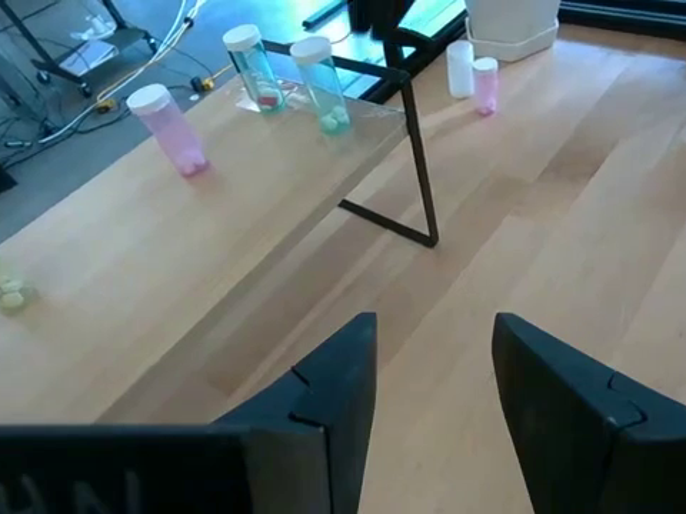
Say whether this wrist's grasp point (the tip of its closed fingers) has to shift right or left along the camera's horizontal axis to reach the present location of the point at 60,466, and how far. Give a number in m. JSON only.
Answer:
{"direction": "left", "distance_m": 0.043}

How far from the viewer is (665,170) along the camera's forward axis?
1.386 feet

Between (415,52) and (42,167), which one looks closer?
(415,52)

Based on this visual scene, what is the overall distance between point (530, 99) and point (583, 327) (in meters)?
0.322

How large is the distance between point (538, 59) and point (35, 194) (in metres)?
2.542

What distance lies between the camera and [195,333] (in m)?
0.266

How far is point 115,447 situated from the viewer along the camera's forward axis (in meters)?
0.036

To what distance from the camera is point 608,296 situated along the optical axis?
358 millimetres

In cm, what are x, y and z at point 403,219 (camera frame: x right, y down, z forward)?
(6.4, -3.9, 47.4)

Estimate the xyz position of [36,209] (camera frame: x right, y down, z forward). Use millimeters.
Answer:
(-1445, -226, 2344)

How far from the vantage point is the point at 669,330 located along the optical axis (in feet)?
1.070

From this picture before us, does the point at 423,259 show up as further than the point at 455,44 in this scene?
No

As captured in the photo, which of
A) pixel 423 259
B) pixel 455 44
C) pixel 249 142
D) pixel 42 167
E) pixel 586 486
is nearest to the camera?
pixel 586 486

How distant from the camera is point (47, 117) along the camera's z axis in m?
2.878

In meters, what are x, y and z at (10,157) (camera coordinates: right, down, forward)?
(-1.768, -0.531, 2.662)

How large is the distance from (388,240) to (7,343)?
0.993ft

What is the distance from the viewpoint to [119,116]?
275.4cm

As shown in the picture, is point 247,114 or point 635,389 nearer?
point 635,389

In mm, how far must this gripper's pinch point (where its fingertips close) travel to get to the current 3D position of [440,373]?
266

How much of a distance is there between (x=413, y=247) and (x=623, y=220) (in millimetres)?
196

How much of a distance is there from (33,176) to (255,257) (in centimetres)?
277.3

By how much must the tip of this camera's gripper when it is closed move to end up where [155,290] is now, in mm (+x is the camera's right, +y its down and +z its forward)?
(-133, 0, 181)

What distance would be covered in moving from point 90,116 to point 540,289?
3.071 meters

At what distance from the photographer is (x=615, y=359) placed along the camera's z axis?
325mm

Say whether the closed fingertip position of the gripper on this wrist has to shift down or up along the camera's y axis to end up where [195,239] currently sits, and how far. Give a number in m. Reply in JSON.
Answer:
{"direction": "up", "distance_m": 0.032}

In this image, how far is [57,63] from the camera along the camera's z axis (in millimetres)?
3050

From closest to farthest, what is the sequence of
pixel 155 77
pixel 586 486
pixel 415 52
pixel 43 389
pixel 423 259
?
pixel 586 486 < pixel 43 389 < pixel 423 259 < pixel 415 52 < pixel 155 77
